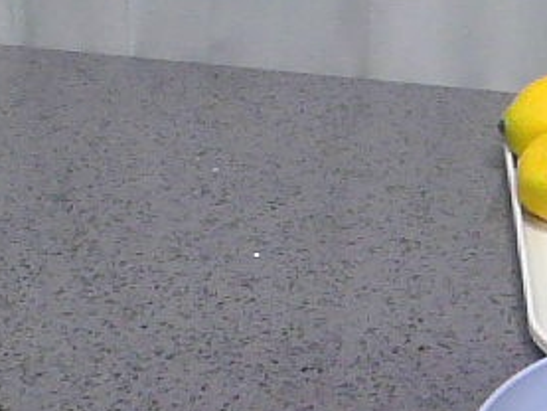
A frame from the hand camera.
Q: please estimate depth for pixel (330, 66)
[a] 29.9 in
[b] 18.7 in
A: [a]
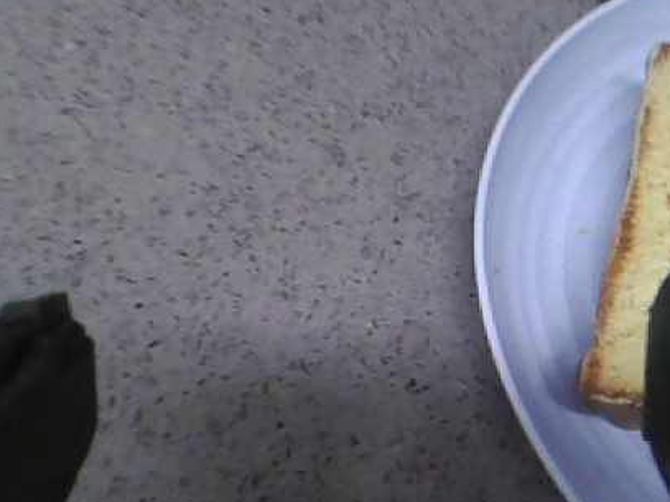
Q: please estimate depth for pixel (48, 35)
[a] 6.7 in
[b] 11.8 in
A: [b]
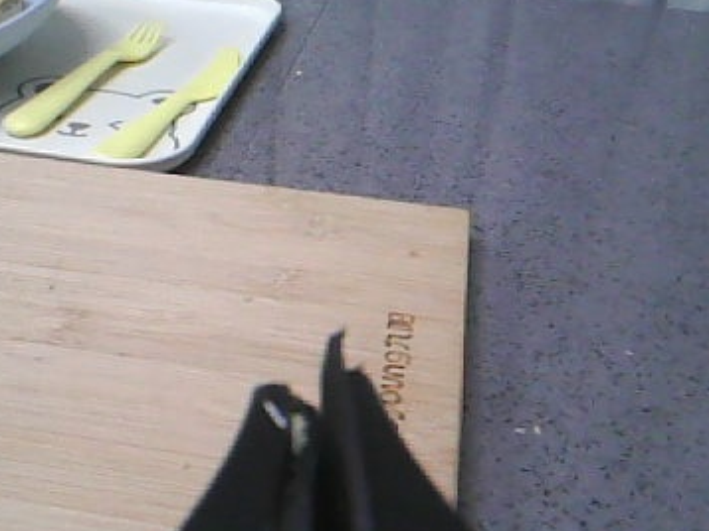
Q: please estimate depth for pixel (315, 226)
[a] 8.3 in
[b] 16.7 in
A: [b]
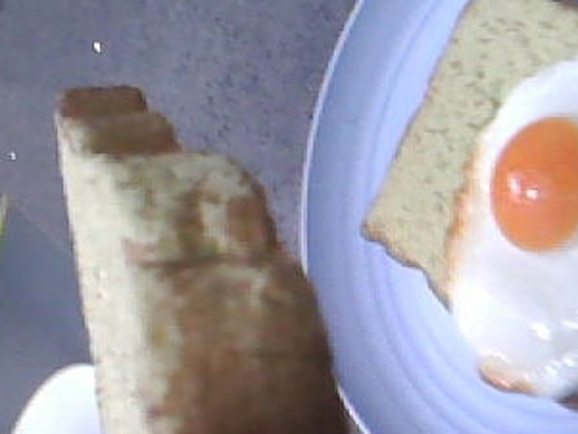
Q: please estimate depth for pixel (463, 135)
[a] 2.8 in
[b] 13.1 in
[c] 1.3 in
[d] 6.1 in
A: [b]
